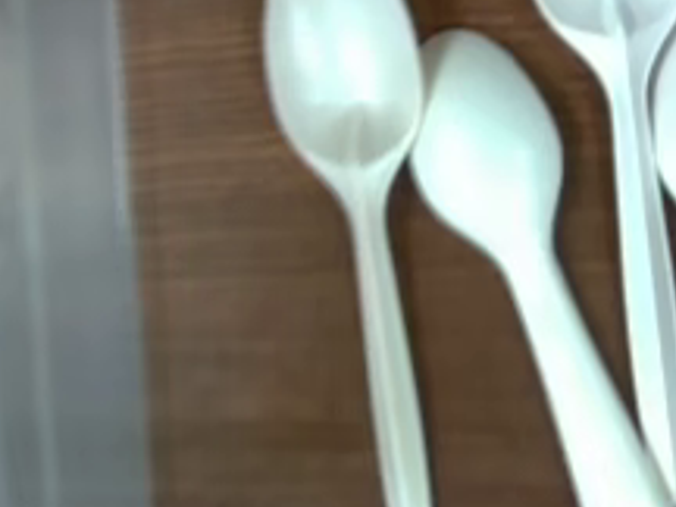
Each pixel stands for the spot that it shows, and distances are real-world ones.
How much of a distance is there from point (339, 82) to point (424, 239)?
0.043 metres

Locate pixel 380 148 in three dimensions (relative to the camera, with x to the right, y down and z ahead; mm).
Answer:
(10, -24, 239)

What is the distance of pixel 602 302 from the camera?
243 mm

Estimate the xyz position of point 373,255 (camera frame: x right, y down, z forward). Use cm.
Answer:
(0.9, 0.0, 24.6)

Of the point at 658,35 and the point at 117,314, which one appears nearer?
the point at 658,35

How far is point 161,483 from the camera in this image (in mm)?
267

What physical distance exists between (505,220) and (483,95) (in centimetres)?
2.9

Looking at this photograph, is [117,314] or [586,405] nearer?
[586,405]

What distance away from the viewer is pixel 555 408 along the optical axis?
0.802 feet

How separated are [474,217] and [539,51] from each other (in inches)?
1.65

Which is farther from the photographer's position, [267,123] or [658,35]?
[267,123]

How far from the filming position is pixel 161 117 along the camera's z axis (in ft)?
0.843

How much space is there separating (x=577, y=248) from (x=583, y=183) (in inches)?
0.61

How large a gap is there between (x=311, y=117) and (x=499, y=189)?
1.86 inches

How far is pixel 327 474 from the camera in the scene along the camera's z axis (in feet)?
0.849

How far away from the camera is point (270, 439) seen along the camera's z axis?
261 mm

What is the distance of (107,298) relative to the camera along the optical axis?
10.40 inches

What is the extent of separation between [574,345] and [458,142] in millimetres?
55

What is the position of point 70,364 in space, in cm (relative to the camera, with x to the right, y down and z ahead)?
(-7.1, 3.0, 26.8)

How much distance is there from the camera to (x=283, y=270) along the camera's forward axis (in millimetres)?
255

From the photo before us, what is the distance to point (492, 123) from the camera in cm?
23.4
